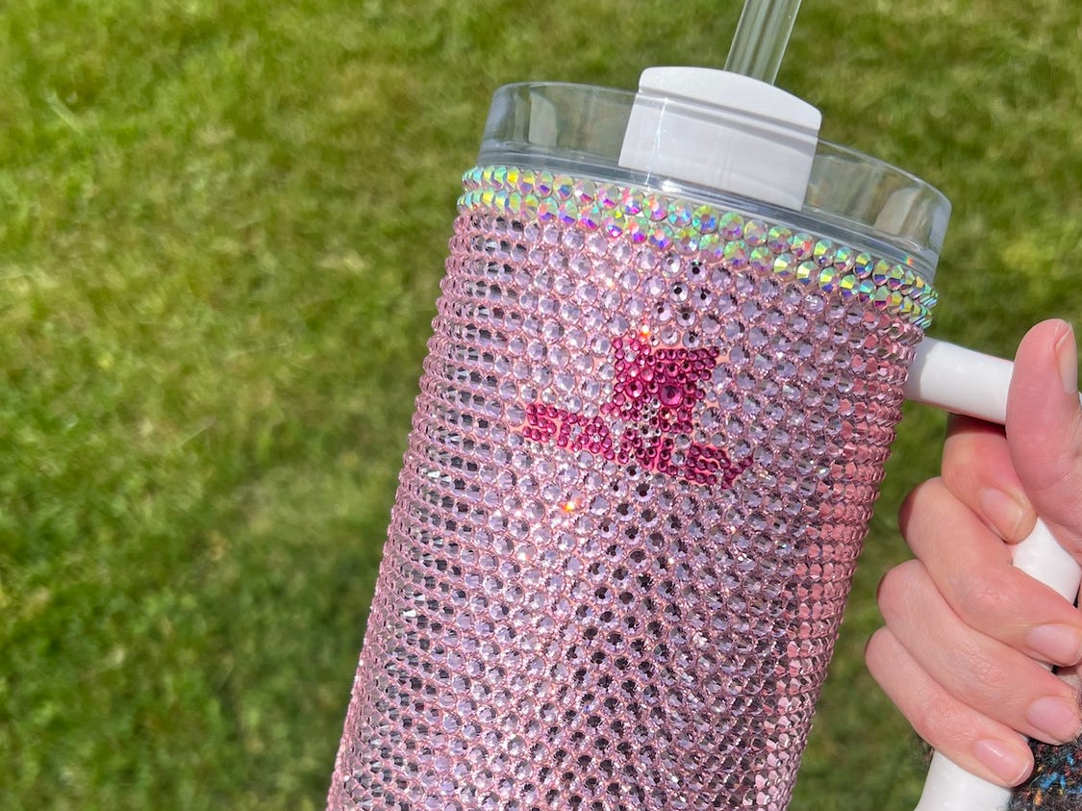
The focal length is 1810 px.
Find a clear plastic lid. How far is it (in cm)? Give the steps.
Pixel: (822, 204)
Edges: (489, 114), (945, 227)
Apparent size = √((945 - 489)² + (227 - 114)²) = 470 px
Actual size ≈ 9.0 cm
Depth = focal length · actual size / apparent size = 1810 · 9.0 / 470 = 34.7 cm
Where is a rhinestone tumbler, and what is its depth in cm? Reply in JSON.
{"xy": [592, 664], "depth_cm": 34.6}
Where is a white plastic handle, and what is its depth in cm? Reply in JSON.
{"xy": [949, 789], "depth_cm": 42.0}
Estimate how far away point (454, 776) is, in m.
0.355
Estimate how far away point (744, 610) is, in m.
0.354
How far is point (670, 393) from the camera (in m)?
0.336
